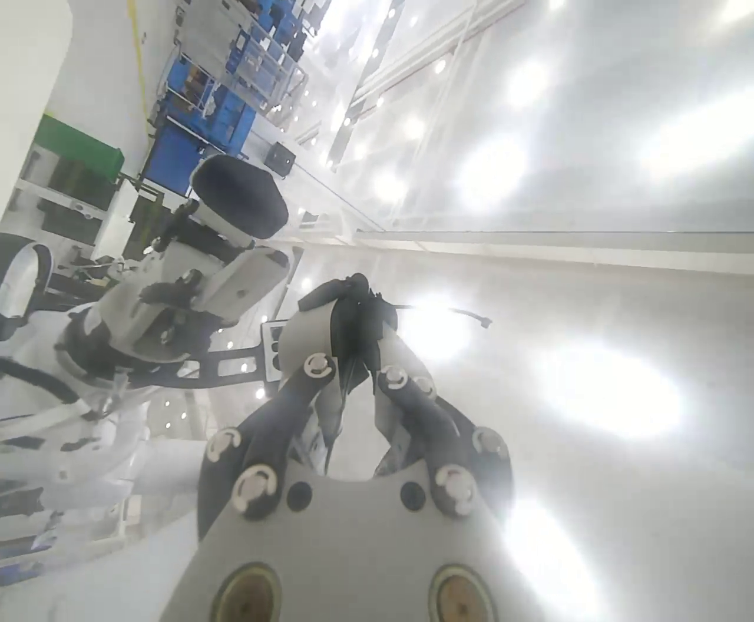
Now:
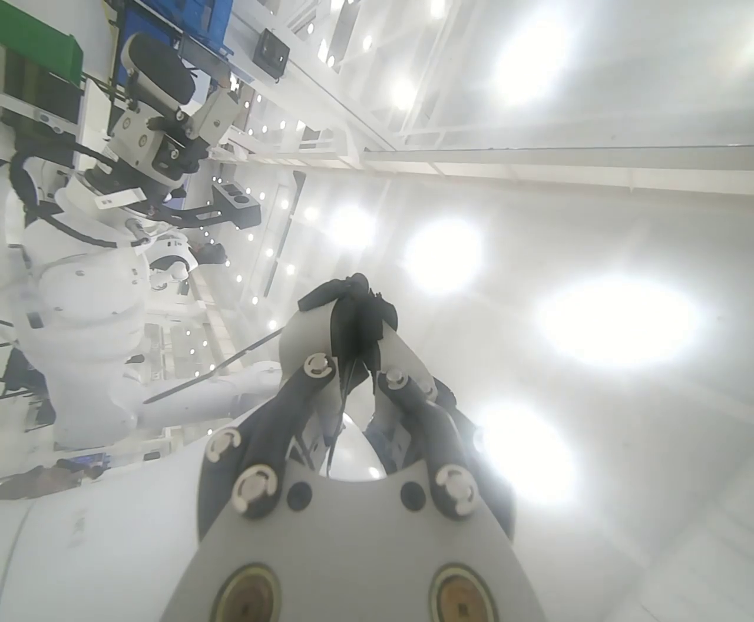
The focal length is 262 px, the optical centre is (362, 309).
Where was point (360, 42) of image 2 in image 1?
[353, 152]
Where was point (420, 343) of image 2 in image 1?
hidden
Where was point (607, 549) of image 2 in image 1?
out of view
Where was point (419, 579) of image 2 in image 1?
on the gripper
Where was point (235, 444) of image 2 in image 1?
on the gripper
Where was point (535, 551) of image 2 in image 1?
out of view
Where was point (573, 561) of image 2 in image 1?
out of view
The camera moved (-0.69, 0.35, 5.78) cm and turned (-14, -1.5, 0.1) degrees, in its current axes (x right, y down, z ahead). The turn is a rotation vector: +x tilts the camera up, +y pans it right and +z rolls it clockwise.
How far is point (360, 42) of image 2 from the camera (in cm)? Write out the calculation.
Same point in image 1: (353, 152)
Lens distortion: small
Without the rotation = (353, 152) rotated by (14, 1.5, -0.1) degrees = (358, 48)
Disparity in y = 48 − 42 = 6 px, too small to triangulate
Estimated depth ≈ 423.3 cm
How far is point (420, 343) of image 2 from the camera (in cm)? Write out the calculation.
Same point in image 1: hidden, so can't triangulate
Estimated depth ≈ 309.6 cm
